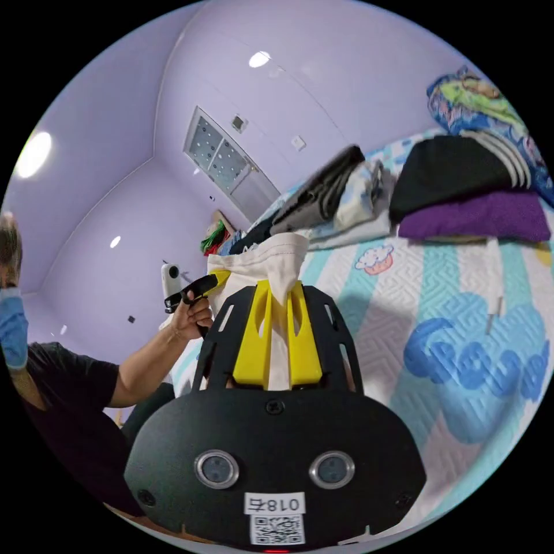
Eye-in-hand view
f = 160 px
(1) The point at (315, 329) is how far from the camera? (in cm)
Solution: The point at (315, 329) sits about 8.2 cm away.
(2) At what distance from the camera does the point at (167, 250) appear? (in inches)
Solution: The point at (167, 250) sits about 102.0 in away.
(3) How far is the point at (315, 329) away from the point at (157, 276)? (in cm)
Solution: Estimated: 325.2 cm.
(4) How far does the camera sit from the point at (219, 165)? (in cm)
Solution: That's 181.9 cm.
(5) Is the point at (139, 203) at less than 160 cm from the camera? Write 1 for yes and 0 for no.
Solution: 0
